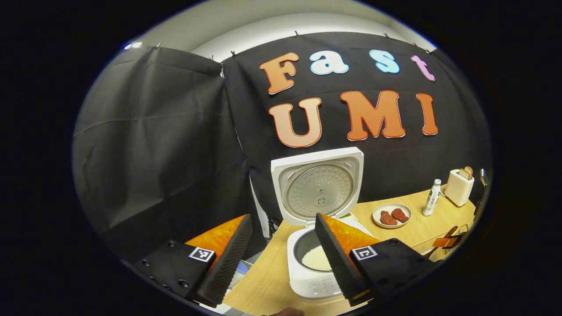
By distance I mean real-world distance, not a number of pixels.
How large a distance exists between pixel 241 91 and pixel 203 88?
11.43 inches

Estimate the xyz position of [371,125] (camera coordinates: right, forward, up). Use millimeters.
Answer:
(491, 630, 213)

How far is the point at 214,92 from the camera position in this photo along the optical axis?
2.655ft

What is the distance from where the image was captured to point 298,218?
1.262 ft

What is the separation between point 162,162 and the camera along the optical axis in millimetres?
434

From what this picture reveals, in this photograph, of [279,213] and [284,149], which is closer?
[284,149]

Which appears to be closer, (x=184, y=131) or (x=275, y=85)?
(x=184, y=131)

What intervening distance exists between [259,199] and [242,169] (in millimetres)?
321

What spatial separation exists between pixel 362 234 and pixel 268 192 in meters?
1.02

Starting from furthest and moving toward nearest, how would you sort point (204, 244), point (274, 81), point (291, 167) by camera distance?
point (274, 81), point (291, 167), point (204, 244)

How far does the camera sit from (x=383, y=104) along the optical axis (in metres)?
0.56

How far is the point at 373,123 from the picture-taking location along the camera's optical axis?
623mm

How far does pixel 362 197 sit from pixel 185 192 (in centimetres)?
98.8

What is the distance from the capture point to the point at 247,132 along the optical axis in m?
0.96

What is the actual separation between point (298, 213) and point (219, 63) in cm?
137.4

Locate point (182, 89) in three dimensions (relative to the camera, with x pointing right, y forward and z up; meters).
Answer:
(-0.569, 0.561, 0.458)

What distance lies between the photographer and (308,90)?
722mm

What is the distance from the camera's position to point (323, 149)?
0.79 meters

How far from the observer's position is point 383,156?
2.106 feet

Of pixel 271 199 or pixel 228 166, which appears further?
pixel 271 199

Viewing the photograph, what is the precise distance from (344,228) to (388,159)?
772 millimetres

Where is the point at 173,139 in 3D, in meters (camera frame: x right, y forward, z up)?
(-0.501, 0.504, 0.107)

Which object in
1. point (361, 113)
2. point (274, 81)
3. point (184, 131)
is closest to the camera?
point (184, 131)
